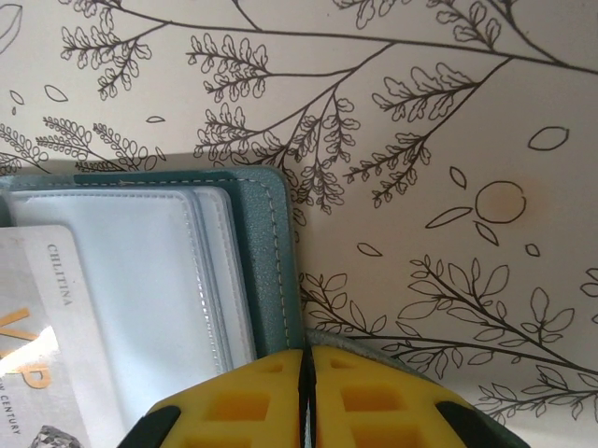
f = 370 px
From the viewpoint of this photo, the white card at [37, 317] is 10.0 centimetres away.
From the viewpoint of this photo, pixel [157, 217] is 8.3 centimetres away.
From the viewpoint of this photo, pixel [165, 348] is 9.5 centimetres away.
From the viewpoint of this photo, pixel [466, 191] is 7.2 centimetres away.
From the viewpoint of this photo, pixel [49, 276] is 9.6 centimetres away.
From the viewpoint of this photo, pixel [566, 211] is 6.8 centimetres away.
